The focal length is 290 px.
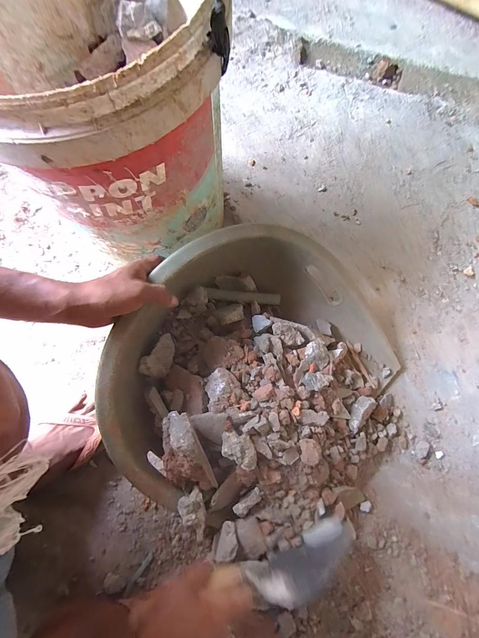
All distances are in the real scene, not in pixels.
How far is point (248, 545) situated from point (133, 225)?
1.514ft

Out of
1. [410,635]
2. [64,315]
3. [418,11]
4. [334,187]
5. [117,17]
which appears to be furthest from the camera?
[418,11]

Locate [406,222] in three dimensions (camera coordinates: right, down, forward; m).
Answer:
(0.340, -0.197, 0.591)

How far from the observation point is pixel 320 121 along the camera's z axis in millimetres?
642

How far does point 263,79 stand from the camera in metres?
0.67

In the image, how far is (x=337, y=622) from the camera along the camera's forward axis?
399 mm

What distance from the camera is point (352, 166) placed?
61.7cm

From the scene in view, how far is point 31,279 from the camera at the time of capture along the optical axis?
12.11 inches

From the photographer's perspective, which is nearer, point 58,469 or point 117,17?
point 117,17

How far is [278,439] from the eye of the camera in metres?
0.39

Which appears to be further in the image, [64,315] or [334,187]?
[334,187]

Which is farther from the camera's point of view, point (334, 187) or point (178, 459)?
point (334, 187)

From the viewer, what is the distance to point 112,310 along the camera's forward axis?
33.0 cm

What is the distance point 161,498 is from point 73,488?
18.5cm

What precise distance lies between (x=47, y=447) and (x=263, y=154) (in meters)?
0.67

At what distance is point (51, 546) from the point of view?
43.9 cm

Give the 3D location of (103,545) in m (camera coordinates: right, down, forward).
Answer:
(-0.211, 0.351, 0.449)

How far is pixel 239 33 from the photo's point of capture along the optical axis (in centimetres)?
68.5

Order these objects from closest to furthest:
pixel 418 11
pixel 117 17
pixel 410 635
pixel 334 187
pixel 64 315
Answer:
pixel 64 315
pixel 117 17
pixel 410 635
pixel 334 187
pixel 418 11

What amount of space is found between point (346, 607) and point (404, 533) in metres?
0.14

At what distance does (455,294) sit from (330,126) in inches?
17.32

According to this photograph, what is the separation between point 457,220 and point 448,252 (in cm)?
7.9

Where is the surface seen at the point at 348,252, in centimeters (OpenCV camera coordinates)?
(21.8, -13.2, 57.7)
